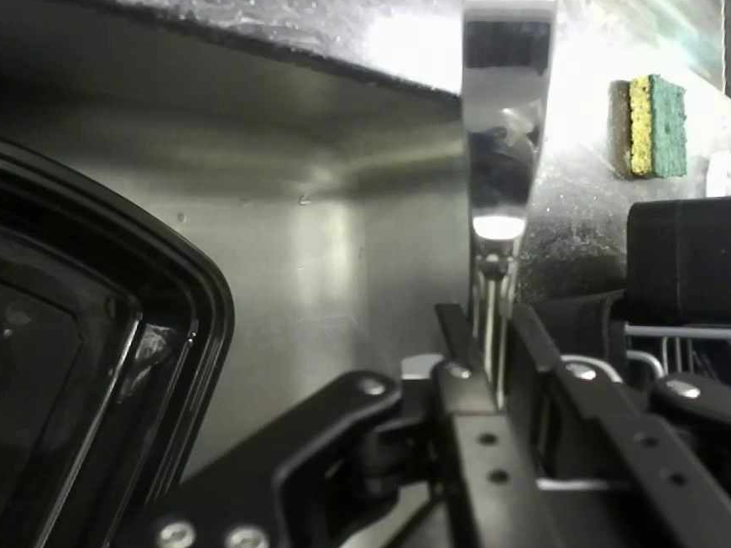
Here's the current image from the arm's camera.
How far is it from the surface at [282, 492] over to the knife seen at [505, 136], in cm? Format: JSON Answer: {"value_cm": 8.9}
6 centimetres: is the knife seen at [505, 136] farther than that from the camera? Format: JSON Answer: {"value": true}
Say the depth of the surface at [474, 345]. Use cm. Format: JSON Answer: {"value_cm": 14.2}
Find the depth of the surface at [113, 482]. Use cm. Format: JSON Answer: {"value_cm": 27.5}
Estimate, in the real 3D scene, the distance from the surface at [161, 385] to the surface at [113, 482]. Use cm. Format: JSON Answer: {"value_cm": 4.6}
